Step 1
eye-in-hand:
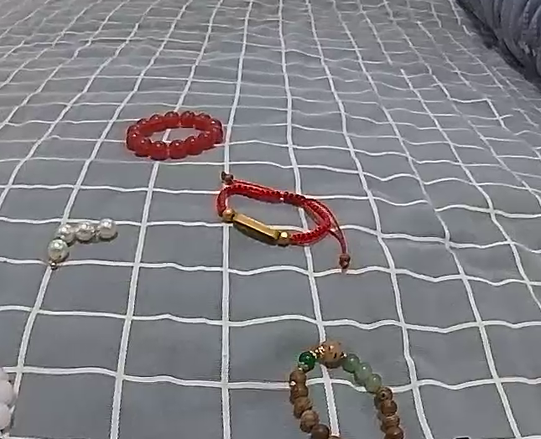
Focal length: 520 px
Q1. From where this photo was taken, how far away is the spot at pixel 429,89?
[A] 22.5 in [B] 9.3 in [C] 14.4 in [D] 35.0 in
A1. [A]

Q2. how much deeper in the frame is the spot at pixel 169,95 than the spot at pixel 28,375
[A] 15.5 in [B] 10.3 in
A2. [B]

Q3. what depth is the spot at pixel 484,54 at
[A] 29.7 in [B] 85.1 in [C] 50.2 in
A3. [A]

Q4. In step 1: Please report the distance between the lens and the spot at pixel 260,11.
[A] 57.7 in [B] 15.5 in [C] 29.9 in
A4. [C]

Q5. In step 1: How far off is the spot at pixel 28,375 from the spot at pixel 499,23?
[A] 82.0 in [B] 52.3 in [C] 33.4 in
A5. [C]

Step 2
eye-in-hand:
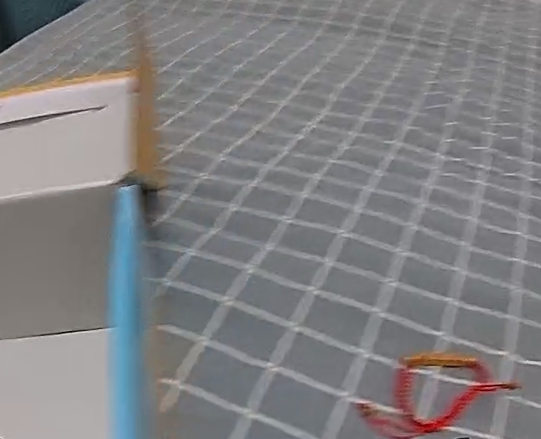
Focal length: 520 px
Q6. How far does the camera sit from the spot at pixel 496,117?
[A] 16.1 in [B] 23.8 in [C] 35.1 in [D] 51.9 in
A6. [B]

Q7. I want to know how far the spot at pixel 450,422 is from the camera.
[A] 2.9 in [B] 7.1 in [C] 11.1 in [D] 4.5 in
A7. [C]

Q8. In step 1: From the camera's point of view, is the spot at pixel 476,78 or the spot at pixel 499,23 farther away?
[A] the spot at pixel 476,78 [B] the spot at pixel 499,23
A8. [B]

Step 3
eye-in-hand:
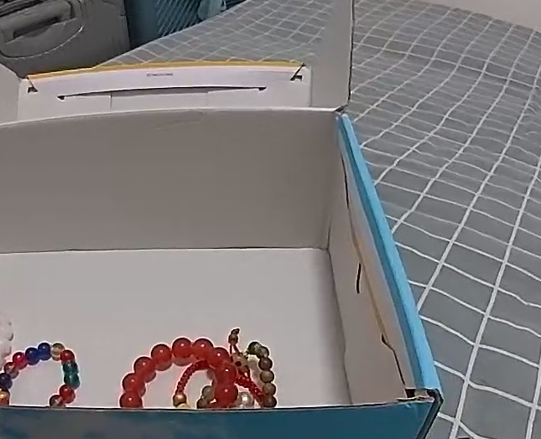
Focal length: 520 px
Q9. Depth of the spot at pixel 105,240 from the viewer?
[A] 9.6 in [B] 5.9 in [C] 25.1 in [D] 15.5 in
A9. [D]

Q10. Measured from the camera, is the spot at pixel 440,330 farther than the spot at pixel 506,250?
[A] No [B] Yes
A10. [A]

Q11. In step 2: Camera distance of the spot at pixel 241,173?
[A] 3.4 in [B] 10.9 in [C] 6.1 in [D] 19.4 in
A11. [D]

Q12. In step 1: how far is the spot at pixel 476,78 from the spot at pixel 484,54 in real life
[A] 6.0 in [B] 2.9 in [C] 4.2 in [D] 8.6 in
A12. [A]

